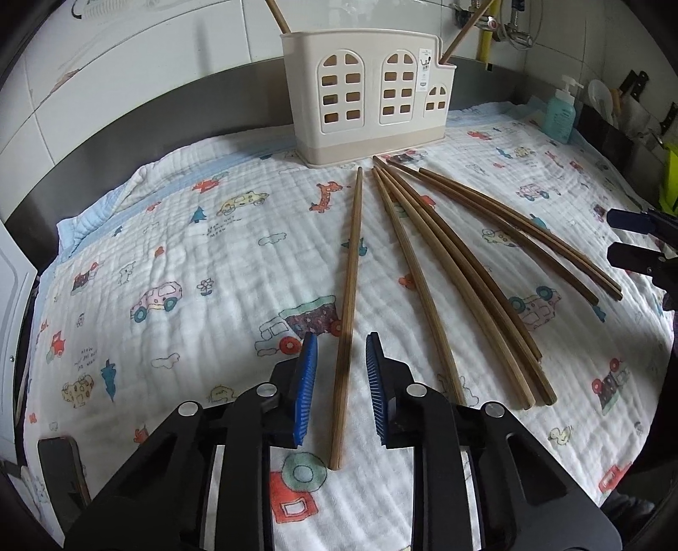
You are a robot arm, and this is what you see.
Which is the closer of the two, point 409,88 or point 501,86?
Point 409,88.

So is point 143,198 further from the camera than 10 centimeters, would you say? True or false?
True.

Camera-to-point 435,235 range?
18.1 centimeters.

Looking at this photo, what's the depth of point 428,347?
13.2 centimeters.

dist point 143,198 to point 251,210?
18.1 centimeters.

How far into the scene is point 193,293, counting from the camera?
15.9 centimeters.

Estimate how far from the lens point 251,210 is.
20.9 centimeters.

